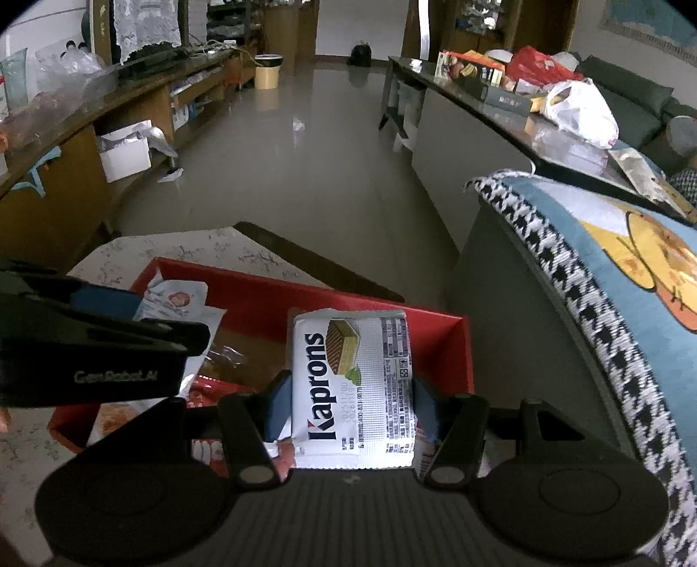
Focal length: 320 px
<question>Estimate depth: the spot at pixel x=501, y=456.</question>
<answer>The spot at pixel x=501, y=456 sits 0.22 m from the camera.</answer>
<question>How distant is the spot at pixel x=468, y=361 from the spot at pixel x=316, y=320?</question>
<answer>The 3D distance between the spot at pixel x=316, y=320 and the spot at pixel x=468, y=361 comes to 0.13 m.</answer>
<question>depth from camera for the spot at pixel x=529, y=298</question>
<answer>From the lens, the spot at pixel x=529, y=298 is about 0.21 m away.</answer>
